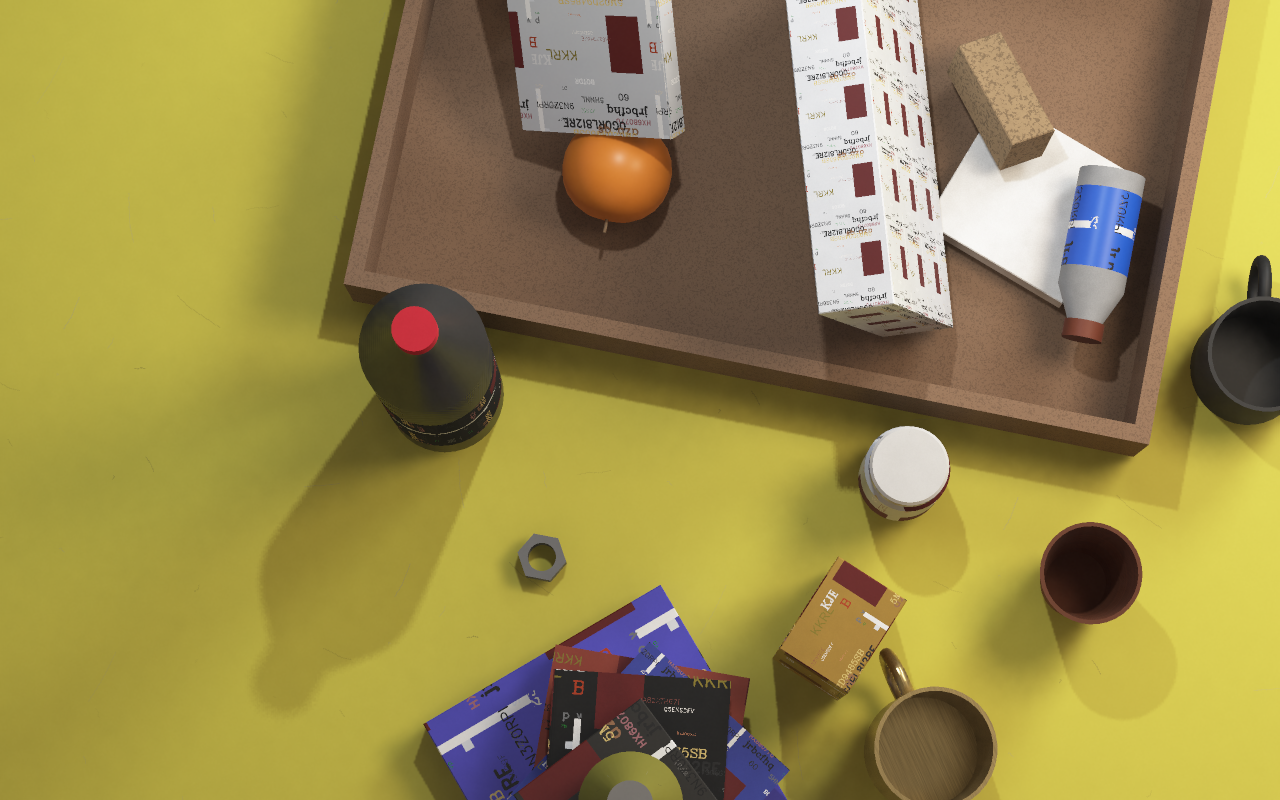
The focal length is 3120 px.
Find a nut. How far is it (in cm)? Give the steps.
Position in the image: (533, 544)
Opposite edges: (534, 534), (550, 581)
Size in pixels = √((550 − 534)² + (581 − 534)²) = 50 px
Real size ≈ 3.7 cm
Distance = focal length × real size ÷ size in pixels = 3120 × 3.7 ÷ 50 = 230.9 cm
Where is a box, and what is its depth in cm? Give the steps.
Position in the image: (839, 629)
Opposite edges: (805, 607), (873, 651)
Size in pixels = √((873 − 805)² + (651 − 607)²) = 81 px
Real size ≈ 5.8 cm
Distance = focal length × real size ÷ size in pixels = 3120 × 5.8 ÷ 81 = 223.4 cm
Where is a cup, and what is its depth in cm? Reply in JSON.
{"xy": [1090, 573], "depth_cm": 232.9}
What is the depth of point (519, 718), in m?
2.28
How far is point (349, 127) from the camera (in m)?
2.38
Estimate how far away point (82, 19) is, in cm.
239.5
